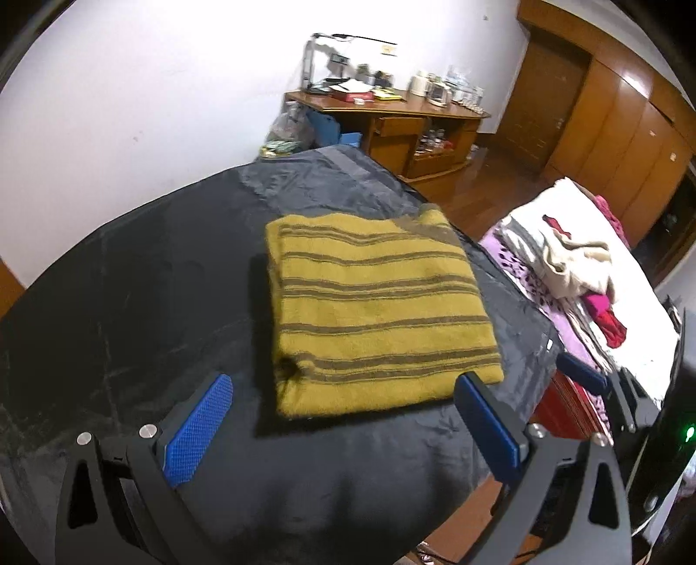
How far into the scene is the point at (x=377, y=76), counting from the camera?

1.441 m

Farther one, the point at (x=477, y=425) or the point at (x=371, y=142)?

The point at (x=371, y=142)

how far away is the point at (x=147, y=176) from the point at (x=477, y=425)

1.731 m

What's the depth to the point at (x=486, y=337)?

0.287 m

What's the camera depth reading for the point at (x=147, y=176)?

1.094 m

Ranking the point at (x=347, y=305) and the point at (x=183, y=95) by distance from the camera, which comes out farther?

The point at (x=183, y=95)

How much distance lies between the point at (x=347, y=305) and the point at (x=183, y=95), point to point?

1.495 m

